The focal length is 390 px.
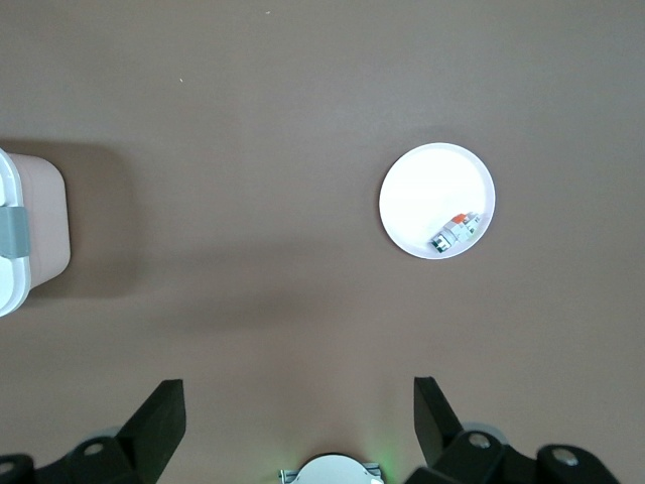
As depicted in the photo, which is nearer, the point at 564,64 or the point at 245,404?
the point at 564,64

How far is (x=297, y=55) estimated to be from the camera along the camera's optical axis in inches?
23.35

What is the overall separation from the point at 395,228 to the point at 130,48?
0.495 m

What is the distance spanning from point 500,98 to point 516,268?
0.278m

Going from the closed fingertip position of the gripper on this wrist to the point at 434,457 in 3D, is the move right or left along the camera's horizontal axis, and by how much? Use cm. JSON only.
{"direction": "right", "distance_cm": 4.5}

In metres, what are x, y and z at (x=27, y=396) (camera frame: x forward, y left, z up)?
(0.688, 0.529, -0.273)

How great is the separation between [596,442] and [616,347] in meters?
0.187

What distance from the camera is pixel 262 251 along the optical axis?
646 mm

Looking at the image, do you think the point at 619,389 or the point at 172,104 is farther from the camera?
the point at 619,389

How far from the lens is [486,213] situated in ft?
2.050

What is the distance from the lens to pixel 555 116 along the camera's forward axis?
0.611m

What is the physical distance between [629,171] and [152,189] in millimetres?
773

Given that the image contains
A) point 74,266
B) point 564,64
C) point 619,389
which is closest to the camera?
point 564,64

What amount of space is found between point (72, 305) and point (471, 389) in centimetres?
71.1

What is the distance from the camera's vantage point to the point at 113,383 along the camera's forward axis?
685mm

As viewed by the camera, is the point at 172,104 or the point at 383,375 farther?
the point at 383,375

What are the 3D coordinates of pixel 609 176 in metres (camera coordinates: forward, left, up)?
(0.628, -0.463, 0.108)

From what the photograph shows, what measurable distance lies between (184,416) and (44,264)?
21.24 inches

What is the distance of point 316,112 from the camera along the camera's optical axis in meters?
0.608

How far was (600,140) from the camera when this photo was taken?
0.618 m

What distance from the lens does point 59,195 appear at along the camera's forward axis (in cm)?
59.7

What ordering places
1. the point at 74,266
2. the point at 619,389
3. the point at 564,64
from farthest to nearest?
the point at 619,389, the point at 74,266, the point at 564,64

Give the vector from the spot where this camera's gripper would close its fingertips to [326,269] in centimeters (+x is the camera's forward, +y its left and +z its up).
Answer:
(48.8, -1.3, 1.6)

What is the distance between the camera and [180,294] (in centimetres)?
65.8

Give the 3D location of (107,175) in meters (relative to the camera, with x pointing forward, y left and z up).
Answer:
(0.622, 0.349, 0.109)

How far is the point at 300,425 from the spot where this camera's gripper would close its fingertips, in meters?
0.602

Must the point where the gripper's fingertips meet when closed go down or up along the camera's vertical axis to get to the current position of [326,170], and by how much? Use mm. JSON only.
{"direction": "up", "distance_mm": 176}
